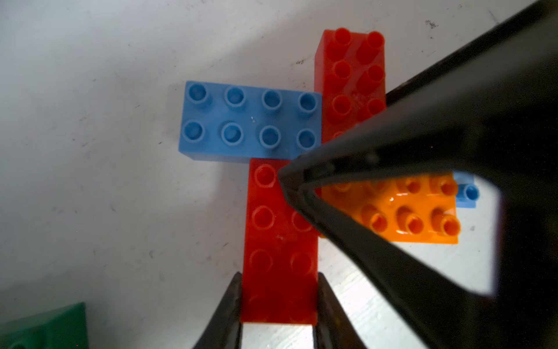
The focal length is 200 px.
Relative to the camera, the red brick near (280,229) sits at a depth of 8cm.
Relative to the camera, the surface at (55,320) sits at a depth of 9cm.
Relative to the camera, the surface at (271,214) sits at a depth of 8cm.
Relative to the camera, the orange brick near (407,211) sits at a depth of 9cm.
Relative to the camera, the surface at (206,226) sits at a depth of 12cm.
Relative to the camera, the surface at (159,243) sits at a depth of 12cm.
